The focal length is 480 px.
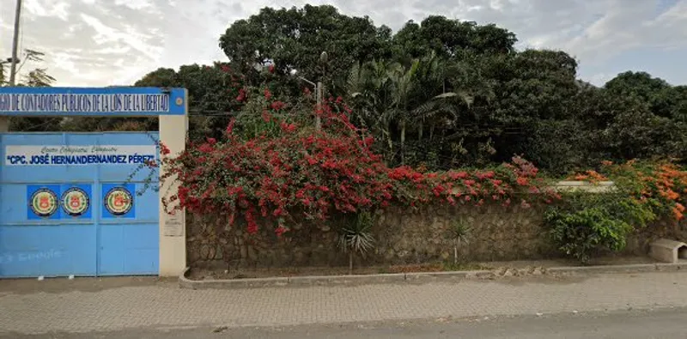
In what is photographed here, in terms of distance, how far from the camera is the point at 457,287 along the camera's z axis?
27.7ft

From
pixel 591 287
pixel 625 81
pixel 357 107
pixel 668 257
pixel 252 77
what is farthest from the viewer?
pixel 625 81

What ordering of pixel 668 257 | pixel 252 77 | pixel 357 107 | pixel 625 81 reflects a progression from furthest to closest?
pixel 625 81 > pixel 252 77 > pixel 357 107 > pixel 668 257

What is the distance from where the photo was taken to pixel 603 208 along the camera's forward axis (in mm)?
9711

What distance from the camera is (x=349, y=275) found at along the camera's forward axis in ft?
29.0

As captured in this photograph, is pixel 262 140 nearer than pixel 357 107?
Yes

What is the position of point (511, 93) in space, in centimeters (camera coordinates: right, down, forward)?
(725, -326, 2069)

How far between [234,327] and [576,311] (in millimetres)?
4940

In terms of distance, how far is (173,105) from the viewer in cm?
910

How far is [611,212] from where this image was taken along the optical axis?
9.84 meters

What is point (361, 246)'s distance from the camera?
9.29 m

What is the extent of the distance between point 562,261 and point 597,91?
51.7 ft

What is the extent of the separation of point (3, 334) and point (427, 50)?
22307mm

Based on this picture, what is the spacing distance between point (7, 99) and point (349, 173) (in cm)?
649

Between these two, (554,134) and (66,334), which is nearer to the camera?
(66,334)

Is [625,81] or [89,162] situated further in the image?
[625,81]

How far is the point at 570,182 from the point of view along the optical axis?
10398mm

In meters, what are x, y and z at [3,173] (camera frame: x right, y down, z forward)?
(-6.34, 0.08, 8.93)

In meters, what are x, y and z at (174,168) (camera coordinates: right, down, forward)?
(-3.10, -0.02, 8.81)

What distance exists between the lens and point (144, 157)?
30.0ft

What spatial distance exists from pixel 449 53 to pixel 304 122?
1847 cm

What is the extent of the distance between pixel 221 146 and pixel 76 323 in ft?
12.6

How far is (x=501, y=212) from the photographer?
34.0 ft
